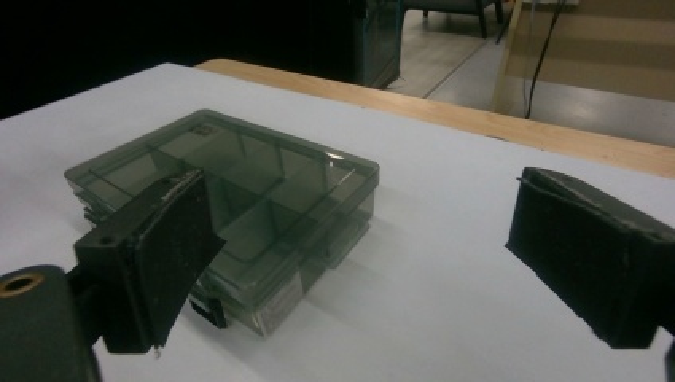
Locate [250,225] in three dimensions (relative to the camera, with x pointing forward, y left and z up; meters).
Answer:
(0.213, 0.053, -0.021)

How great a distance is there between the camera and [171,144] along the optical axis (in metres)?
0.31

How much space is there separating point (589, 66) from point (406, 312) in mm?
1437

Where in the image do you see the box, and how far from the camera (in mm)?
[257, 177], 262 mm

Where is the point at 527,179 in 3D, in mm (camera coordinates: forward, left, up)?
(89, -49, 3)

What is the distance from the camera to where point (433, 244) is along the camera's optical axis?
9.83 inches

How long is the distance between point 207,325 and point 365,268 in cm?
10.5

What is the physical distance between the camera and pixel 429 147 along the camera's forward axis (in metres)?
0.35

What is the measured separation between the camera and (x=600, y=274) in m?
0.07

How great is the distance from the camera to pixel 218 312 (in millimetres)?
194

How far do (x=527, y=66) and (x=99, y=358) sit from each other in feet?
5.13

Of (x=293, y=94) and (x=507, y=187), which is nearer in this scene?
(x=507, y=187)

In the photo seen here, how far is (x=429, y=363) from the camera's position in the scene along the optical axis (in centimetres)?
18.4

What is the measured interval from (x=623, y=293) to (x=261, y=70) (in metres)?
0.62

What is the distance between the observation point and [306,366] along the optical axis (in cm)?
18.6

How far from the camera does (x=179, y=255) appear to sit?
0.08 meters

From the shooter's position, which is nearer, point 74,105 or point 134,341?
point 134,341

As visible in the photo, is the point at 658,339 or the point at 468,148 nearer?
the point at 658,339
